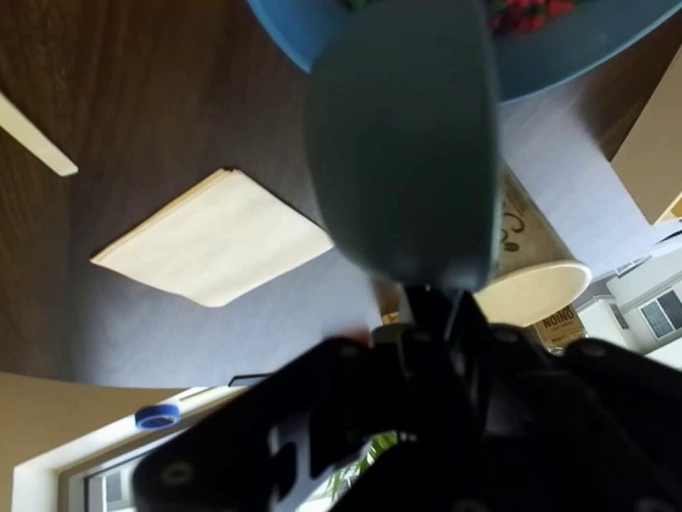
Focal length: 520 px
From the camera's point of view, is the bowl near (x=590, y=49) more than 11 cm away? Reply YES or NO.
=> YES.
Depth to the point at (x=31, y=320), please. I need it in cm.
=> I'd estimate 39.3 cm.
Estimate the distance between the camera and the point at (x=607, y=148). I need it in cm.
=> About 39.4 cm.
Are the camera and the point at (x=609, y=323) more than 200 cm apart? Reply YES or NO.
=> YES.
Which one is closer up, the point at (x=165, y=348) or the point at (x=185, y=276)?
=> Closer: the point at (x=185, y=276)
In terms of depth, which comes first from the camera: the point at (x=602, y=162) or the point at (x=523, y=242)?
=> The point at (x=523, y=242), it seems.
